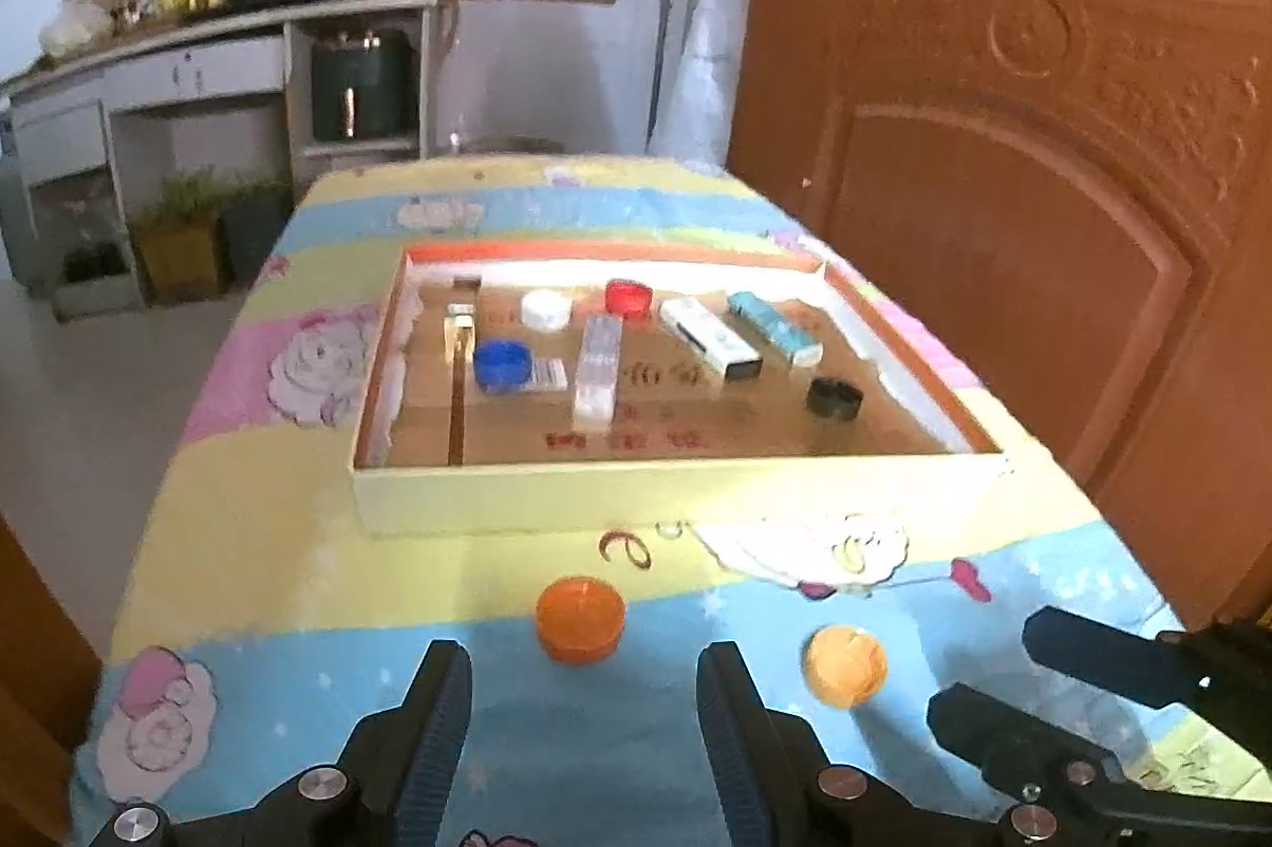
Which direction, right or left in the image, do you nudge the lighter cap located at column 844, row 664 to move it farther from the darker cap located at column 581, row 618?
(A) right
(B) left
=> (A)
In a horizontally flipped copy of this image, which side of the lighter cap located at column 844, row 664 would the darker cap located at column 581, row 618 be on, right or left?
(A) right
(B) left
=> (A)
